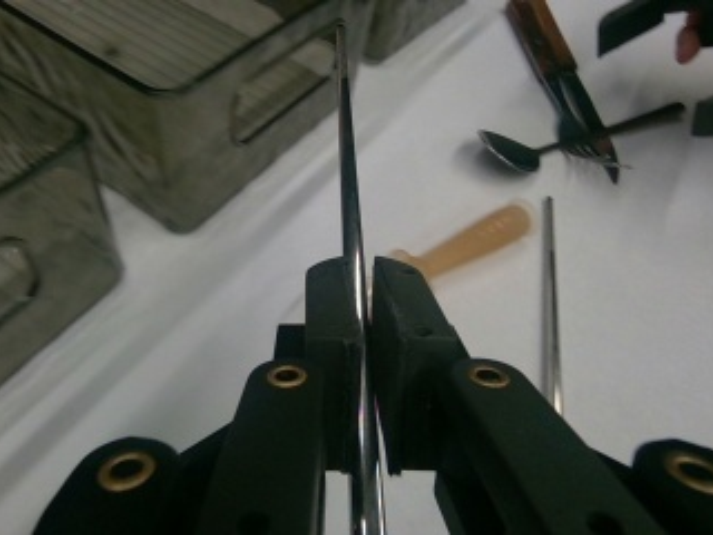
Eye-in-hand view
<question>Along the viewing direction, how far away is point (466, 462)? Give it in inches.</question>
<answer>About 2.7 in from the camera.</answer>
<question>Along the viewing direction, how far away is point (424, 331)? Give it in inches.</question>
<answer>About 3.2 in from the camera.</answer>
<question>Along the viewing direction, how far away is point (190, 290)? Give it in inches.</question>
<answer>About 7.9 in from the camera.</answer>
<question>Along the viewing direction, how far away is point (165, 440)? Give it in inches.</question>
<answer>About 6.6 in from the camera.</answer>
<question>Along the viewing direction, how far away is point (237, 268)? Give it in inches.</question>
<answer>About 8.3 in from the camera.</answer>
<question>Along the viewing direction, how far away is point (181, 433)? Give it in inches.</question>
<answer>About 6.7 in from the camera.</answer>
